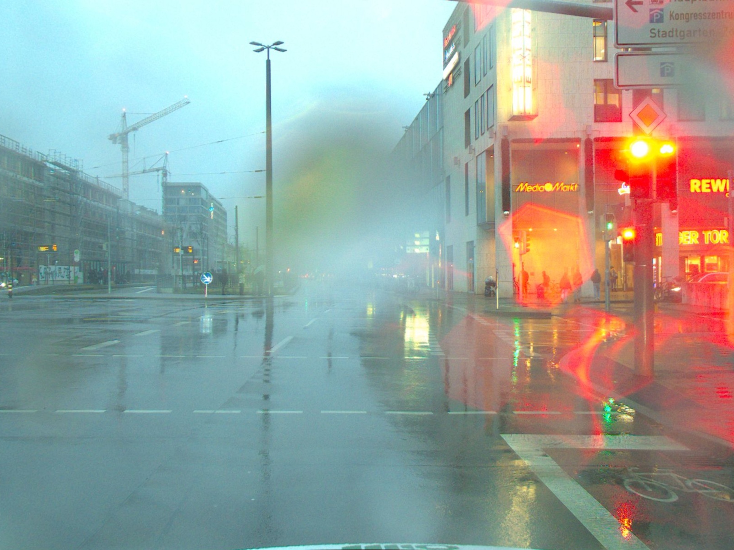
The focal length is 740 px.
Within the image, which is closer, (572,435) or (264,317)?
(572,435)

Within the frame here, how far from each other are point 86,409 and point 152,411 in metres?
0.71

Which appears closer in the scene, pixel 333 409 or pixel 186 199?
pixel 333 409

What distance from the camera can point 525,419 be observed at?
300 inches

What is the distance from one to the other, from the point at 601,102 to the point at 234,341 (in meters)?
30.7

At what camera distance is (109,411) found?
7744mm

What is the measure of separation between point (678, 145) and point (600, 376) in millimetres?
38975

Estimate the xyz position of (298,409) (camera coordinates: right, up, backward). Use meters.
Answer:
(-0.75, -1.41, -8.13)

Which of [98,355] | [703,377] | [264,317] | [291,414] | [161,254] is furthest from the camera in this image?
[264,317]

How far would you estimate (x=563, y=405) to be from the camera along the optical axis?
8601mm

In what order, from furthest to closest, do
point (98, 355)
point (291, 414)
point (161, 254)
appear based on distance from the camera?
1. point (161, 254)
2. point (98, 355)
3. point (291, 414)

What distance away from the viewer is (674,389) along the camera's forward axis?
9.59 m

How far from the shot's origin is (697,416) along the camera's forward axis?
7797mm

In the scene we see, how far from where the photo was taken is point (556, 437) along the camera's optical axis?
6847mm

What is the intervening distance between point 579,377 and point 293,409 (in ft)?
16.2

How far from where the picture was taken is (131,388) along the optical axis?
9400 mm

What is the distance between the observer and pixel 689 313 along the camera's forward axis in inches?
935

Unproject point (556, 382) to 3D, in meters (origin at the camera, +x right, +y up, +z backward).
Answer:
(2.69, -1.46, -10.58)

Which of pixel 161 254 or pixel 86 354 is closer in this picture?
pixel 86 354

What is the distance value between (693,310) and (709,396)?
16707mm

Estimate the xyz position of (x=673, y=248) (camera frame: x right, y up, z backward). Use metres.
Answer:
(18.73, 1.57, -45.36)

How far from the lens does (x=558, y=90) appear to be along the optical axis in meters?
11.0

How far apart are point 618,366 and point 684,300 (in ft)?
58.1
